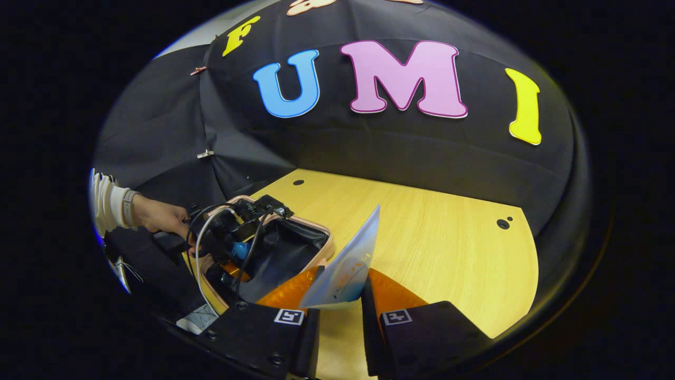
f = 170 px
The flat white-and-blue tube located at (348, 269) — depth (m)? Approximately 0.104 m.
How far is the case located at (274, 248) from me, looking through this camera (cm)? I'd say 43.9 cm.
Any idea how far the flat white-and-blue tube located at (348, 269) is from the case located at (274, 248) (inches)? It's about 15.8 in.
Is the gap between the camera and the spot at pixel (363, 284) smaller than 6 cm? No
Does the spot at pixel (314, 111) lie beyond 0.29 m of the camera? Yes
